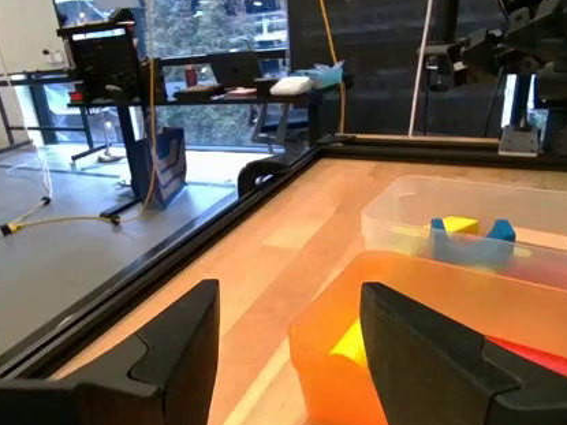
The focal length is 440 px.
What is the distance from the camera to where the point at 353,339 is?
30.5cm

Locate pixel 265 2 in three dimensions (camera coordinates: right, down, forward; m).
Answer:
(-0.146, -1.600, 3.399)

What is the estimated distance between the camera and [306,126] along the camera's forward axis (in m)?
2.809

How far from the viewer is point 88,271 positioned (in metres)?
2.204

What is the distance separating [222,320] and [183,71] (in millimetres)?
2593

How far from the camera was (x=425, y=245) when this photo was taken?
37.3 cm

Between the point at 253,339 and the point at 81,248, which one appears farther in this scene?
the point at 81,248

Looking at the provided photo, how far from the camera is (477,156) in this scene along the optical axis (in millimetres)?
723

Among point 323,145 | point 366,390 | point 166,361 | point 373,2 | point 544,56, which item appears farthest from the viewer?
point 373,2

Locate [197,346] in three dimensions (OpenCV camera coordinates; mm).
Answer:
(-15, 24, 76)

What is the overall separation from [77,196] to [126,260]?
1.277 m

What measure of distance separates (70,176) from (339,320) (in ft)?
12.879

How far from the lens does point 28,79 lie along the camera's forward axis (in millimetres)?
3886

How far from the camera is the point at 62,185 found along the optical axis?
3.532 meters

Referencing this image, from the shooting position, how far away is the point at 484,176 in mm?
673

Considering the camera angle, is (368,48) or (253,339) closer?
(253,339)

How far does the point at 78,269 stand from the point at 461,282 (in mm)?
2259

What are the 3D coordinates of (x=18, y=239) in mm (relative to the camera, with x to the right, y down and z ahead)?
(-1667, 170, 2610)

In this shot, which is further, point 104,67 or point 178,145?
point 178,145

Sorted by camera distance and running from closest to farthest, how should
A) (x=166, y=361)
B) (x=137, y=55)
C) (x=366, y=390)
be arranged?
(x=166, y=361)
(x=366, y=390)
(x=137, y=55)

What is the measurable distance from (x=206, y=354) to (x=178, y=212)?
2860mm

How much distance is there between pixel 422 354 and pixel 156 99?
2484mm

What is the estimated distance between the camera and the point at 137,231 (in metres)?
2.624
